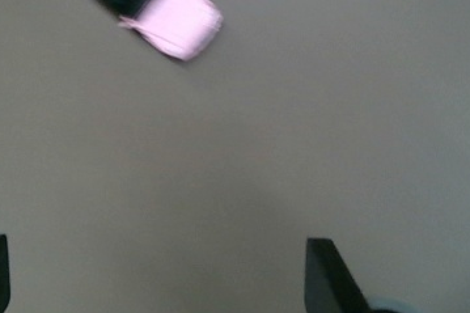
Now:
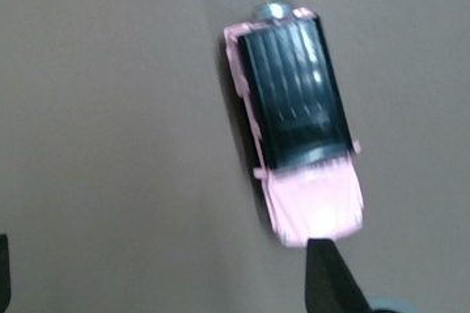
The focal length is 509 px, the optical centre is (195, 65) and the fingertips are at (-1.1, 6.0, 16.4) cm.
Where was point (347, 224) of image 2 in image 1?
[206, 20]
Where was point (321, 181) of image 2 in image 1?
[171, 4]
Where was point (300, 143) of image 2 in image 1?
out of view
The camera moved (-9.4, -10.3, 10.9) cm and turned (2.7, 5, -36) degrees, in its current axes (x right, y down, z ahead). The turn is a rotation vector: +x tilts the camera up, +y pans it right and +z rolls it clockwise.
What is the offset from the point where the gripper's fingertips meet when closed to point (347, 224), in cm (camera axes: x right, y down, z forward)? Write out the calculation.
Match in image 1: (206, 20)
Lens distortion: small
With the camera's turn undone = (206, 20) rotated by (-2.7, -5, 36) degrees = (181, 44)
Disparity in y = 44 - 224 = -180 px
Pixels from centre = 44 - 65 = -21 px
Depth = (focal length * move down - pixels from centre * move ahead) / disparity = (509 * (-10.3) - (-21) * 10.9) / (-180) = (-5242.7 - (-228.9)) / (-180) = -5013.8 / (-180) = 27.9 cm
Right of the camera ≈ 8.4 cm
Down from the camera ≈ 8.8 cm
From the fingertips = (right, down, depth) - fingertips = (8.4, 8.8, 27.9) - (-1.1, 6.0, 16.4) = (9.5, 2.8, 11.5) cm
Would closing now pinch that exact spot? no
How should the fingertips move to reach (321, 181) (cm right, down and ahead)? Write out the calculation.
Match in image 1: (171, 4)
Lens distortion: small
With the camera's turn undone = (171, 4) rotated by (-2.7, -5, 36) degrees = (163, 11)
Disparity in y = 11 - 181 = -170 px
Pixels from centre = 11 - 65 = -54 px
Depth = (focal length * move down - pixels from centre * move ahead) / disparity = (509 * (-10.3) - (-54) * 10.9) / (-170) = (-5242.7 - (-588.6)) / (-170) = -4654.1 / (-170) = 27.4 cm
Right of the camera = (x - centre x) * depth / focal length = (321 - 195) * 27.4 / 509 = 6.8 cm
Down from the camera = (y - centre y) * depth / focal length = (181 - 65) * 27.4 / 509 = 6.2 cm
From the fingertips = (right, down, depth) - fingertips = (6.8, 6.2, 27.4) - (-1.1, 6.0, 16.4) = (7.9, 0.2, 11.0) cm
Would closing now pinch that exact spot? no
